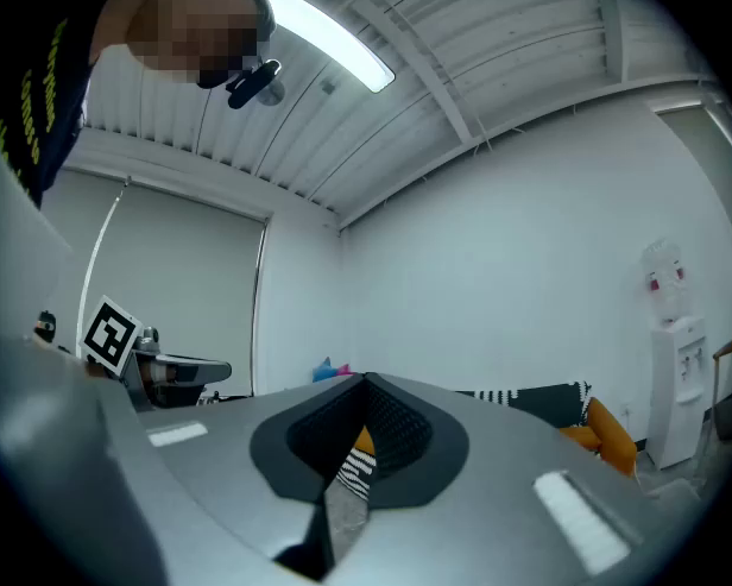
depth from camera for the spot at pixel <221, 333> It's 4.7 ft away.
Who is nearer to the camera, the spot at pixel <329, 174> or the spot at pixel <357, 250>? The nearer one is the spot at pixel <329, 174>.
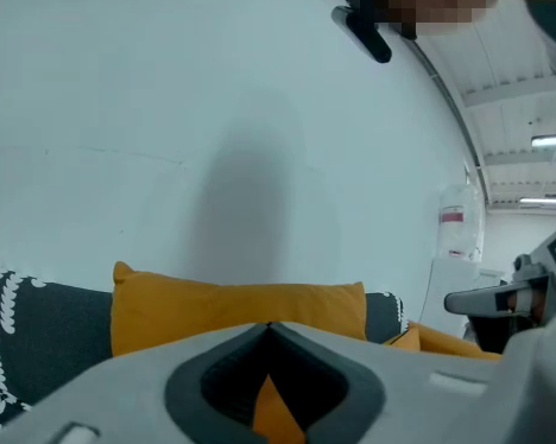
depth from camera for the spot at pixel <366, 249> It's 2.0 ft away.
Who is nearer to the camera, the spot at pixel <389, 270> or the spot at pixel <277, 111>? The nearer one is the spot at pixel <277, 111>.
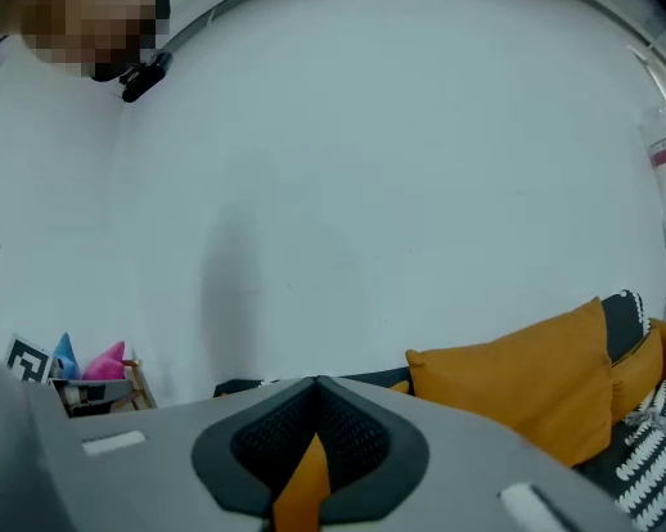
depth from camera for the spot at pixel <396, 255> It's 1.5 ft away.
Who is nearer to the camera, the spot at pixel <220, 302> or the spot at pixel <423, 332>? The nearer one is the spot at pixel <423, 332>.
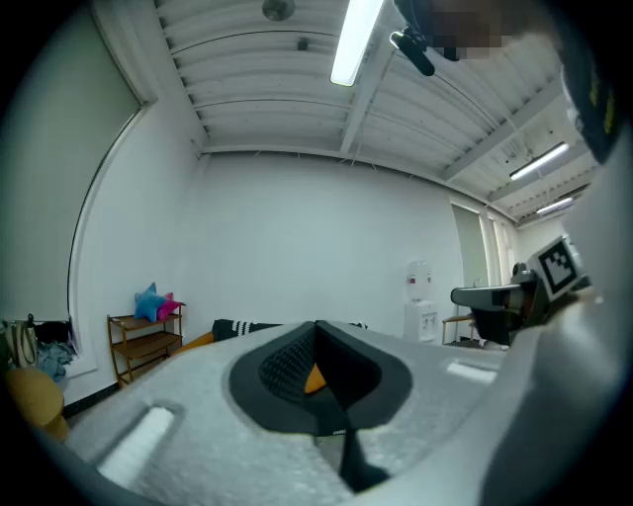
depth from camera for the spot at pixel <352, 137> It's 4.8 ft away.
